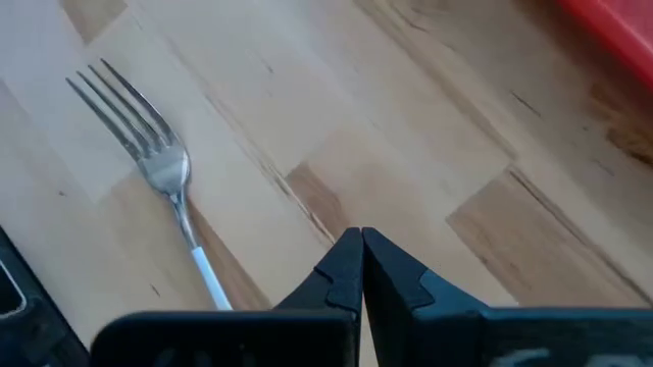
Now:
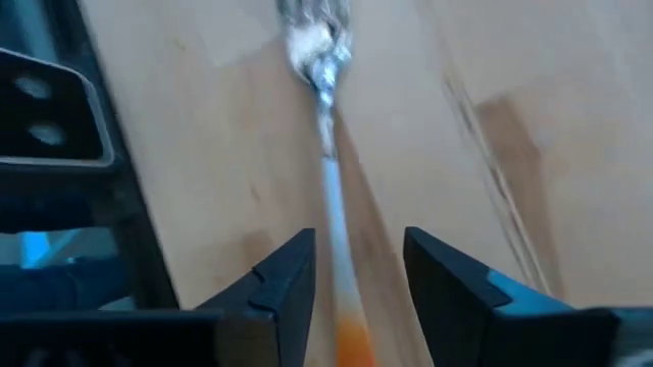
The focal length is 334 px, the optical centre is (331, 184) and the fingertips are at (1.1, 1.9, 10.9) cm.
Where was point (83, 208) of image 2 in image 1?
[17, 354]
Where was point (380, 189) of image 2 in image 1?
[240, 253]
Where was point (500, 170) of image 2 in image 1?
[315, 215]
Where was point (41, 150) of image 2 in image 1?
out of view
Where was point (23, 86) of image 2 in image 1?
out of view
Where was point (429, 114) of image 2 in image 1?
[256, 191]
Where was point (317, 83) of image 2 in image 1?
[168, 190]
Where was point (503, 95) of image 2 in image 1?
[302, 162]
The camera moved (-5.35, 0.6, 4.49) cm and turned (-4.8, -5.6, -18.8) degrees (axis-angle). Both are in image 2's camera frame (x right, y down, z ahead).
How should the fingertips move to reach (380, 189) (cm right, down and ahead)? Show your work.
In image 1: (240, 253)
Lens distortion: small
Without the rotation = (240, 253) rotated by (4.8, 5.6, 18.8) degrees = (262, 197)
Shift in x = 262 − 380 = -118 px
Pixels from centre = 262 − 331 = -69 px
Depth = (focal length × move right − pixels from centre × move ahead) / shift = (334 × (-5.35) − (-69) × 4.49) / (-118) = (-1786.9 − (-309.81)) / (-118) = -1477.09 / (-118) = 12.5 cm
Right of the camera = (x − centre x) × depth / focal length = (380 − 331) × 12.5 / 334 = 1.8 cm
Down from the camera = (y − centre y) × depth / focal length = (189 − 184) × 12.5 / 334 = 0.2 cm
From the fingertips = (right, down, depth) − fingertips = (1.8, 0.2, 12.5) − (1.1, 1.9, 10.9) = (0.7, -1.7, 1.6) cm
Between the fingers? no
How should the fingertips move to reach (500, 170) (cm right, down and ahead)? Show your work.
In image 1: (315, 215)
Lens distortion: small
Without the rotation = (315, 215) rotated by (4.8, 5.6, 18.8) degrees = (343, 186)
Shift in x = 343 − 500 = -157 px
Pixels from centre = 343 − 331 = 12 px
Depth = (focal length × move right − pixels from centre × move ahead) / shift = (334 × (-5.35) − 12 × 4.49) / (-157) = (-1786.9 − 53.88) / (-157) = -1840.78 / (-157) = 11.7 cm
Right of the camera = (x − centre x) × depth / focal length = (500 − 331) × 11.7 / 334 = 5.9 cm
Down from the camera = (y − centre y) × depth / focal length = (170 − 184) × 11.7 / 334 = -0.5 cm
From the fingertips = (right, down, depth) − fingertips = (5.9, -0.5, 11.7) − (1.1, 1.9, 10.9) = (4.8, -2.4, 0.8) cm
Between the fingers? no
